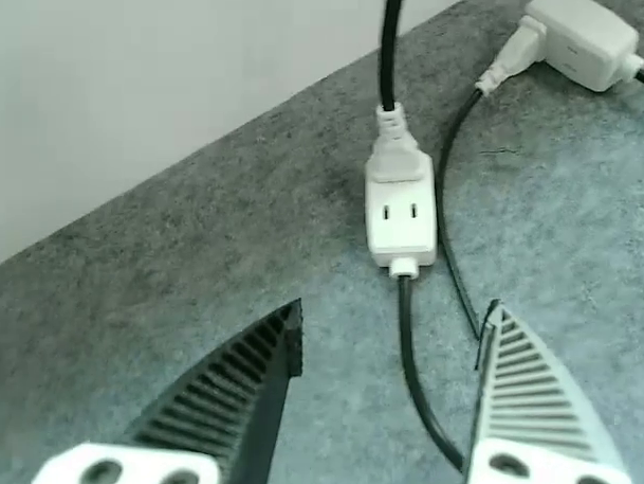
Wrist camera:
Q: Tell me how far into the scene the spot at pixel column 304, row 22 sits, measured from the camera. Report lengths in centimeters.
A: 24.1 centimeters
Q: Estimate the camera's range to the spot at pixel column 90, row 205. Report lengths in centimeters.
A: 27.4 centimeters
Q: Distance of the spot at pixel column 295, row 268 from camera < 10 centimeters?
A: no
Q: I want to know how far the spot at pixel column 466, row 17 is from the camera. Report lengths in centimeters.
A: 26.7 centimeters
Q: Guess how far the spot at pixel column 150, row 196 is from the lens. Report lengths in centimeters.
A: 26.9 centimeters
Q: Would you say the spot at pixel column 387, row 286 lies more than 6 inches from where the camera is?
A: yes
